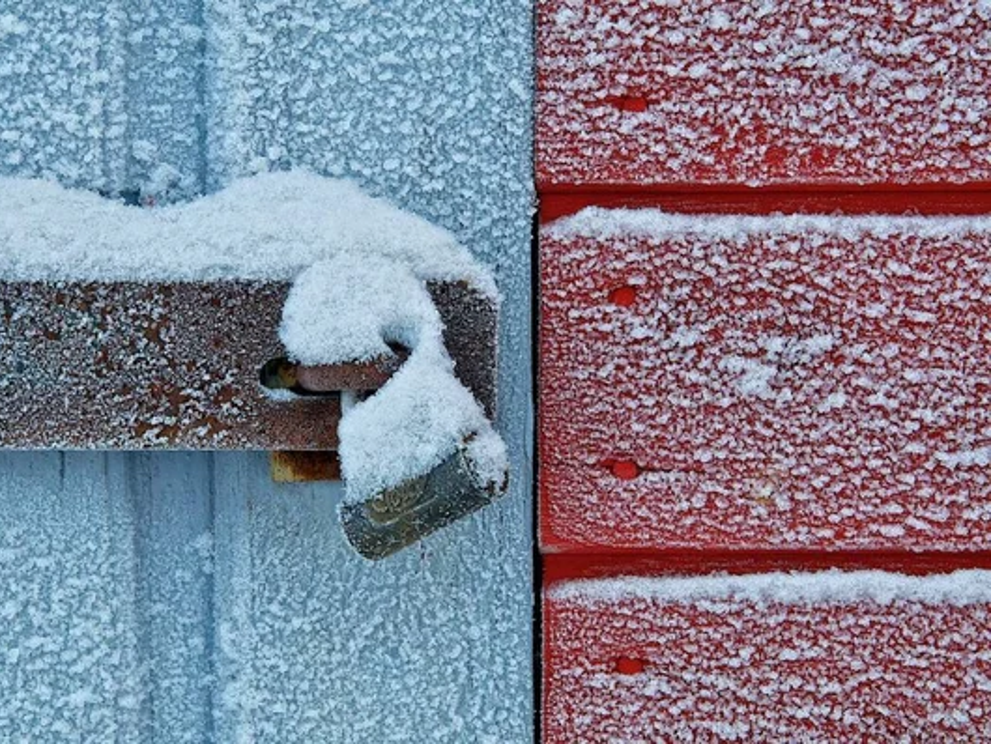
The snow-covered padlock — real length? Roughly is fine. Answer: Approximately 9 cm
